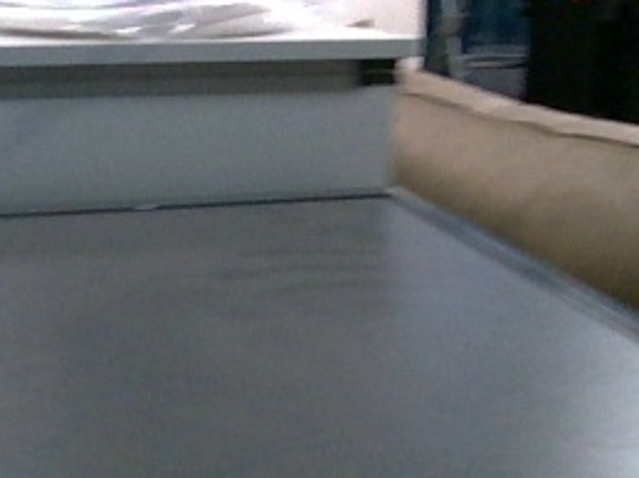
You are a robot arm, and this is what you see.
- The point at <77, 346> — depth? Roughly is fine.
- 49 cm
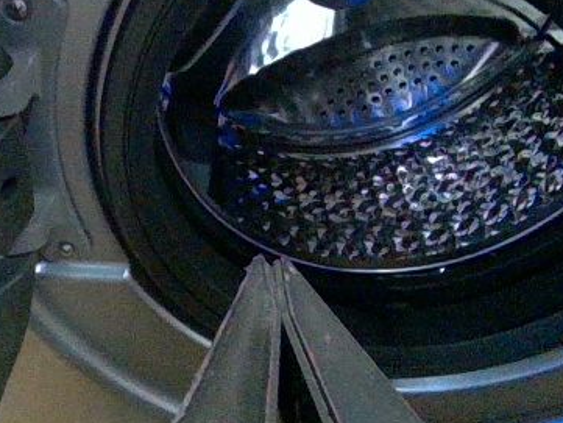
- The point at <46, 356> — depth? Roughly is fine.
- 38 cm
